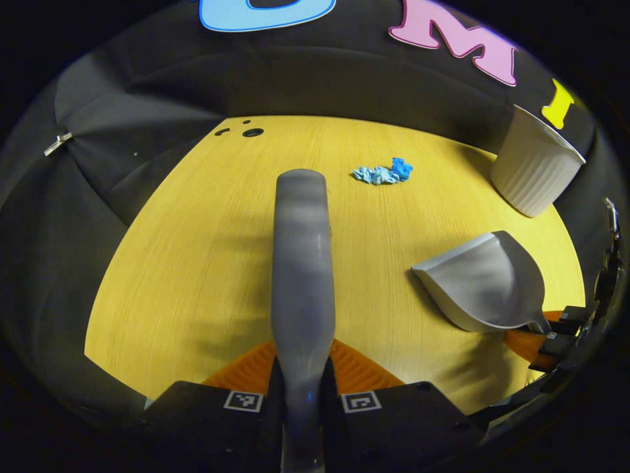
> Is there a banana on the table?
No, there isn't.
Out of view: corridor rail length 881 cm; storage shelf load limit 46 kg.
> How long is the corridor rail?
The corridor rail is 881 cm long.
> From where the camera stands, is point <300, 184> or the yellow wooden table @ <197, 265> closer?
point <300, 184>
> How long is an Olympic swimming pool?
An Olympic swimming pool is 50 metres long.
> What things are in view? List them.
Table, dustpan, ribbed bin, crumpled blue pieces, grey handle, colored letters
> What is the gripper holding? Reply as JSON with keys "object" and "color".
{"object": "long rounded handle", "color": "grey"}
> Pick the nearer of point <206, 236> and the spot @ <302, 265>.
spot @ <302, 265>
